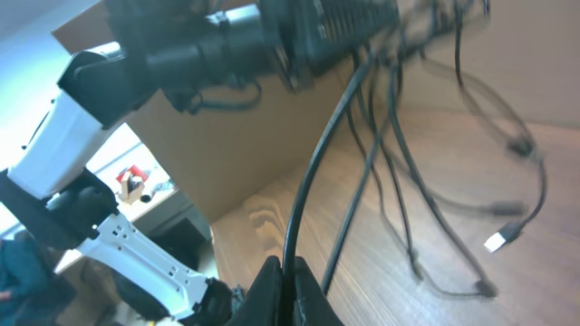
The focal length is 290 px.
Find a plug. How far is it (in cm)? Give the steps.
Position in the image: (508, 234)
Edges: (487, 249), (522, 223)
Span in pixels = √((522 − 487)² + (249 − 223)²) = 44 px
Real span ≈ 7.3 cm
Depth = focal length × real span / span in pixels = 290 × 7.3 / 44 = 48.1 cm
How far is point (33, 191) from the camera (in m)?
0.35
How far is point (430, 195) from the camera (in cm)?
62.7
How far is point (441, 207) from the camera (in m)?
0.58
